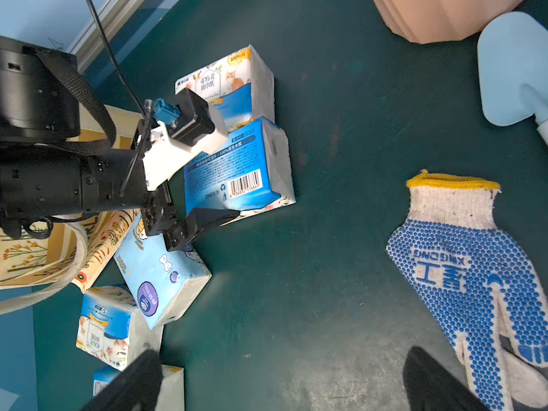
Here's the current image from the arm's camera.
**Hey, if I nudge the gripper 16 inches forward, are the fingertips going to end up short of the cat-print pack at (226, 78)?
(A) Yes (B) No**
B

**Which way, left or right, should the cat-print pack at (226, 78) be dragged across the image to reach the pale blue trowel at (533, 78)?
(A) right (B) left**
A

